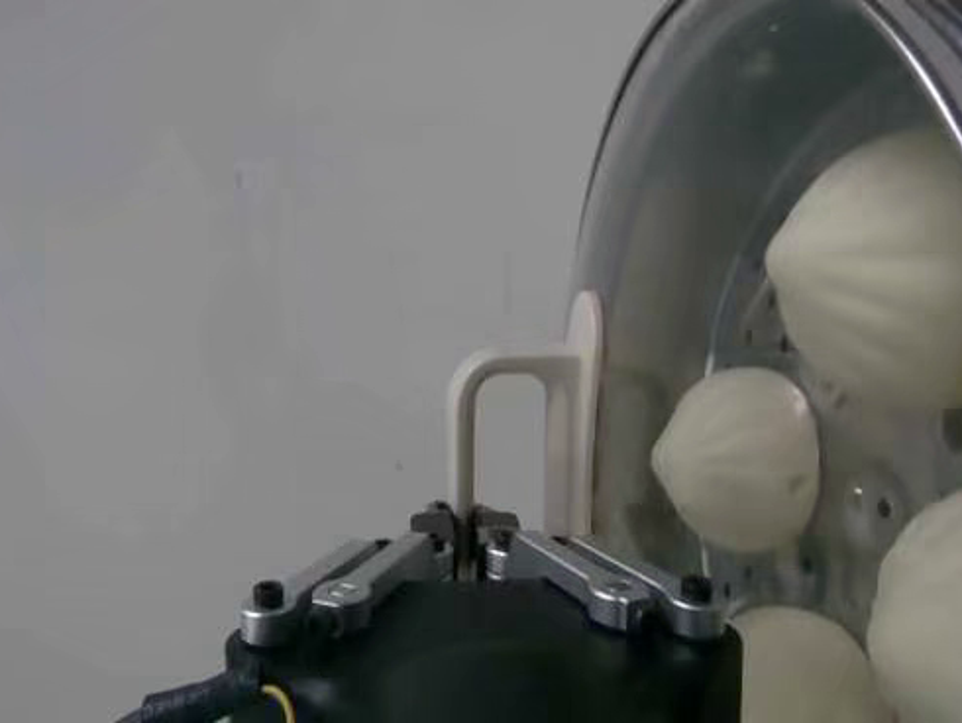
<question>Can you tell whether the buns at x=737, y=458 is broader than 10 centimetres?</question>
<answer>No</answer>
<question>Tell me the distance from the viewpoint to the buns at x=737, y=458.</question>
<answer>~24.8 centimetres</answer>
